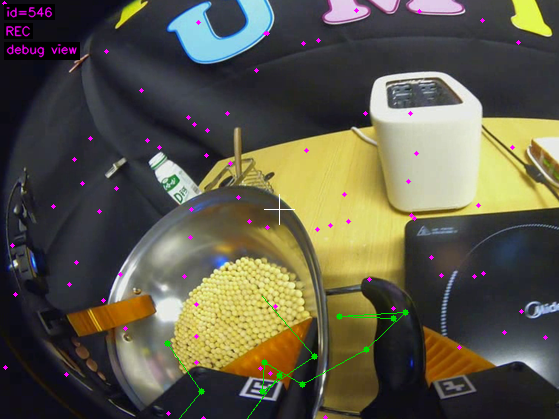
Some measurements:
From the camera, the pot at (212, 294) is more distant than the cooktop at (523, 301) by 13 centimetres.
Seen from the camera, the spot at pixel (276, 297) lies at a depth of 18 centimetres.
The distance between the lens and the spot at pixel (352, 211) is 33 centimetres.
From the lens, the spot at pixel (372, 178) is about 37 centimetres away.
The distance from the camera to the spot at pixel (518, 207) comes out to 19 centimetres.
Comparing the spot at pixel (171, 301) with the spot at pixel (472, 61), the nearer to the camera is the spot at pixel (171, 301).
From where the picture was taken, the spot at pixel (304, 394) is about 6 centimetres away.
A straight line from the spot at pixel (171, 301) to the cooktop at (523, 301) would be 35 centimetres long.
